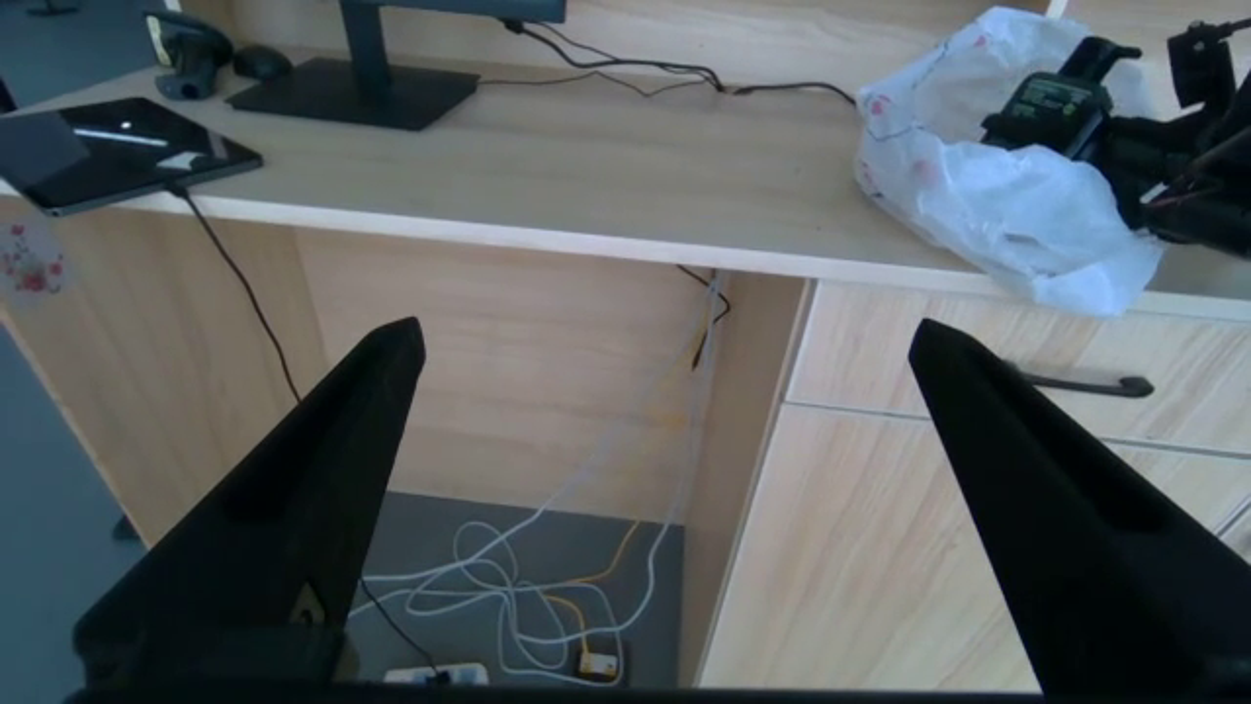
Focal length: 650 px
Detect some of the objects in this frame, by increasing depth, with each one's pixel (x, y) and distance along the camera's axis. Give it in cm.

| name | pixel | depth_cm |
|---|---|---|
| white plastic bag | [1048, 227] | 45.2 |
| black tablet | [67, 161] | 53.5 |
| black monitor | [366, 90] | 72.7 |
| black barcode scanner | [196, 49] | 73.9 |
| black computer mouse | [262, 63] | 75.5 |

